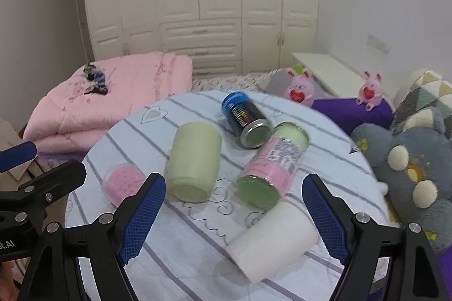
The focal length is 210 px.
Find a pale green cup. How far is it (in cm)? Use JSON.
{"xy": [195, 161], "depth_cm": 27.2}
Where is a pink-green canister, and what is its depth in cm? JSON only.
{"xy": [274, 164], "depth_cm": 25.7}
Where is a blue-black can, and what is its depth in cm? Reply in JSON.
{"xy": [247, 119], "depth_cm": 35.3}
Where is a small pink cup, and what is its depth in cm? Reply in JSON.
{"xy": [124, 183], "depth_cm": 23.9}
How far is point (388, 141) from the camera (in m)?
0.64
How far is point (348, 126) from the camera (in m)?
0.75
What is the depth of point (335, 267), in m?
0.19
